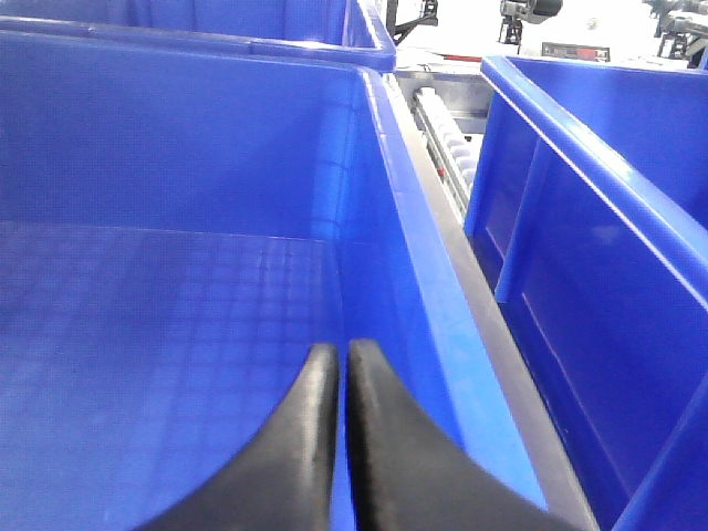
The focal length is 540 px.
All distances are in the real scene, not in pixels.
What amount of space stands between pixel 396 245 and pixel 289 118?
9.08 inches

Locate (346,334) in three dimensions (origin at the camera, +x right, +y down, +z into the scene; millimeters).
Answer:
(4, 65, 378)

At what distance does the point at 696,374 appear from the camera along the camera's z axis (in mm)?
227

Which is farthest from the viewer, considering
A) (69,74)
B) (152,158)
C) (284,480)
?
(152,158)

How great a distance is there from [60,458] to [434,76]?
860 millimetres

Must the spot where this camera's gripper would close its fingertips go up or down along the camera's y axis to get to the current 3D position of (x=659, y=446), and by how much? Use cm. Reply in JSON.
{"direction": "down", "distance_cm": 6.3}

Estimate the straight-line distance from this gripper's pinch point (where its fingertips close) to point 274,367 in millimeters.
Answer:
247

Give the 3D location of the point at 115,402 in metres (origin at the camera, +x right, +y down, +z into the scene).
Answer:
(-0.134, 0.096, 0.327)

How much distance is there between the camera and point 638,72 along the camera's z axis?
1.544 feet

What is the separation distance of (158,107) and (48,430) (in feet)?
0.79

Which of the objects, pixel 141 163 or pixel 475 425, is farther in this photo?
pixel 141 163

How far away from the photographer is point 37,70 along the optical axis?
406mm

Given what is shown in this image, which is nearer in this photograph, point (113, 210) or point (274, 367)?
point (274, 367)

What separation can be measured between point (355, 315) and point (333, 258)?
0.13 metres

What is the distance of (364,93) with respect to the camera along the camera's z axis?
38.6 centimetres

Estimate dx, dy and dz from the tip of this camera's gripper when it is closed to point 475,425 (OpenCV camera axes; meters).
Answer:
(0.034, 0.018, 0.022)

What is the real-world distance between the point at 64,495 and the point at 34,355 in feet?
0.37

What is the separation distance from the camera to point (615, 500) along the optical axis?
281 millimetres

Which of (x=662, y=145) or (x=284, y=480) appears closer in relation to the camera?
(x=284, y=480)

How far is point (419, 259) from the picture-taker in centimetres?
20.5

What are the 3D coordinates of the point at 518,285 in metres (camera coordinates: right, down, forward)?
(0.136, 0.034, 0.420)

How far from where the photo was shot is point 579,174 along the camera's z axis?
0.30 meters

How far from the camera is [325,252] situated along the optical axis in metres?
0.47

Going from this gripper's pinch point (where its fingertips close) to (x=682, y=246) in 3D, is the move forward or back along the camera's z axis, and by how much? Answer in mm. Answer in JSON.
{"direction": "forward", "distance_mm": 100}

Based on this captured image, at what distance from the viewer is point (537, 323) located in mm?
389

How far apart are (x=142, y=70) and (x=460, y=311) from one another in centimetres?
33.2

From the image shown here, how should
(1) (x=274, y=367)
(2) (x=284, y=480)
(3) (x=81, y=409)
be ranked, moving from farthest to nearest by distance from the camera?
1. (1) (x=274, y=367)
2. (3) (x=81, y=409)
3. (2) (x=284, y=480)
